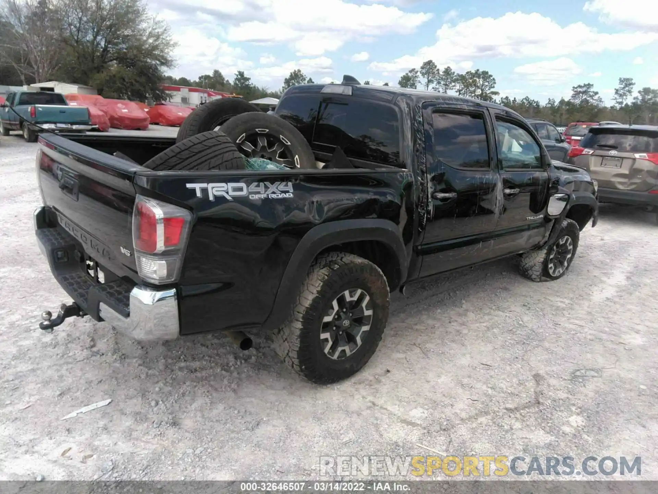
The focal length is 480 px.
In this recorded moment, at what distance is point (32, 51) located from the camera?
143ft

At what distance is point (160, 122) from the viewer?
29453 millimetres

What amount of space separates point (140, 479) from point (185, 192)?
4.82 ft

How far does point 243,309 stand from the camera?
271cm

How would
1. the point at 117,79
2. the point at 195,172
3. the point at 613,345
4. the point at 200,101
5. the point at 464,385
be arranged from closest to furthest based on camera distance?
the point at 195,172 < the point at 464,385 < the point at 613,345 < the point at 117,79 < the point at 200,101

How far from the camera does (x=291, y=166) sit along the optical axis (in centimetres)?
371

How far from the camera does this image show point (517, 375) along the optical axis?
362 cm

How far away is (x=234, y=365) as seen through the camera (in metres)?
3.47

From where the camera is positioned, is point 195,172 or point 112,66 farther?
point 112,66

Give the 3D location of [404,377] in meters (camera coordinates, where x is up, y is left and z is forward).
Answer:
(-0.95, -0.55, 3.50)

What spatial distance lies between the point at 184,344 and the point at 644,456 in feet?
10.3

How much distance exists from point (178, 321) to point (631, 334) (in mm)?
4118

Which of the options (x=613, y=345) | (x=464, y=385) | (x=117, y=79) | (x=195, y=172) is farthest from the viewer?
(x=117, y=79)

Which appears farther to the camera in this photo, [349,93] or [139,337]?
[349,93]

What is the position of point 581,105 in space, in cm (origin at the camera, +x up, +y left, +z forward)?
(1377, -2459, 4647)

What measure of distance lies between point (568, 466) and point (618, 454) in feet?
1.23

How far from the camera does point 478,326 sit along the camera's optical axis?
440cm

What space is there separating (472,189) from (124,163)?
106 inches

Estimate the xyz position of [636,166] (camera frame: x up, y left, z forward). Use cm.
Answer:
(145, -552, 855)

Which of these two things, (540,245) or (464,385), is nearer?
(464,385)

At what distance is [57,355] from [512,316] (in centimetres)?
394

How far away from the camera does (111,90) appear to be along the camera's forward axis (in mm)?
40219

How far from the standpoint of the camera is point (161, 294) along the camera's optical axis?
241 centimetres
